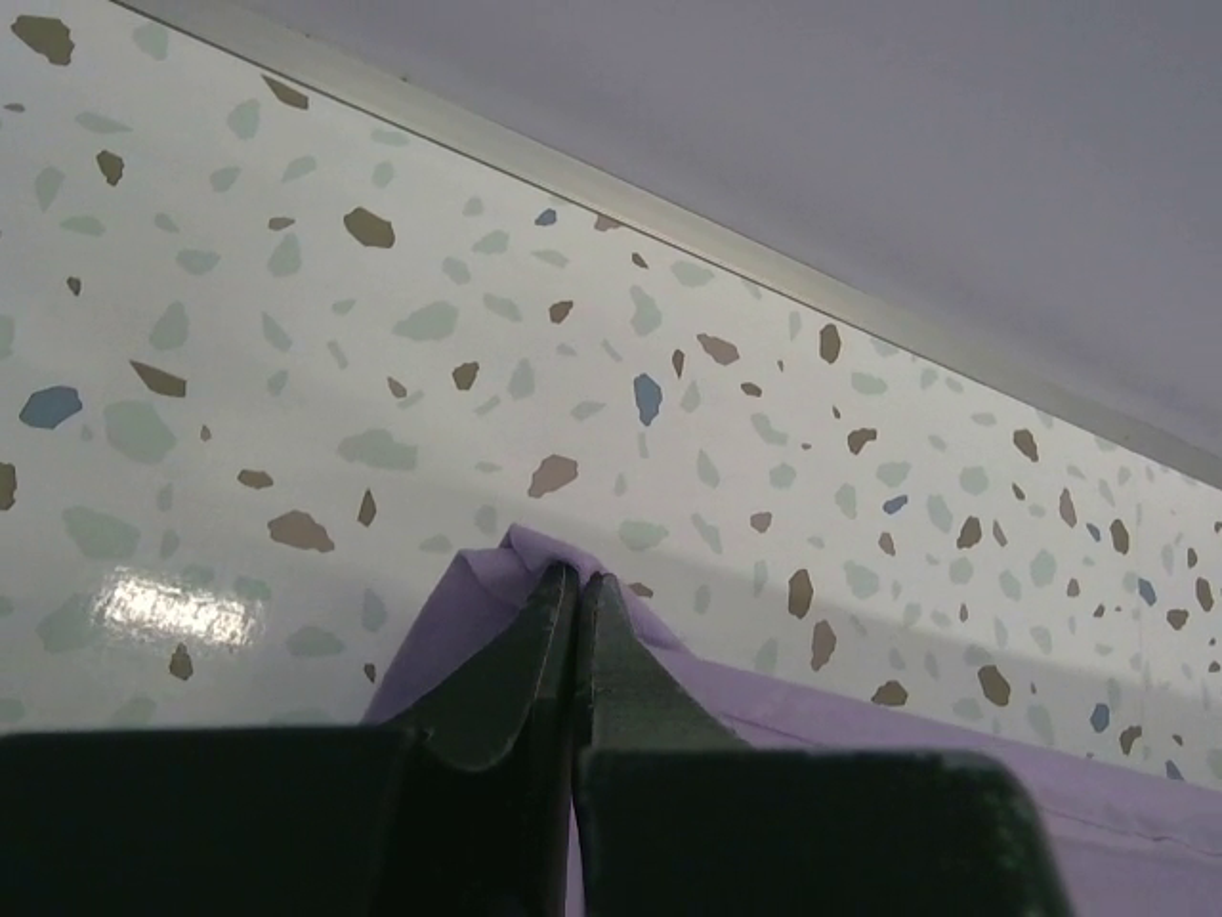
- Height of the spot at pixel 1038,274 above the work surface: 5.1 cm.
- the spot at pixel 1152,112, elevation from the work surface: 13.2 cm.
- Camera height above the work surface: 26.0 cm.
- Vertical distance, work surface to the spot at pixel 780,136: 5.2 cm.
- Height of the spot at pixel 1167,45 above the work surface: 14.9 cm.
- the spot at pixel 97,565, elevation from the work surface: 0.0 cm.
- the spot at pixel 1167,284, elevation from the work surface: 7.9 cm.
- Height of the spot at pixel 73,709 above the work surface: 0.0 cm.
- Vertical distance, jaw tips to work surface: 11.9 cm.
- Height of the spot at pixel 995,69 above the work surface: 11.6 cm.
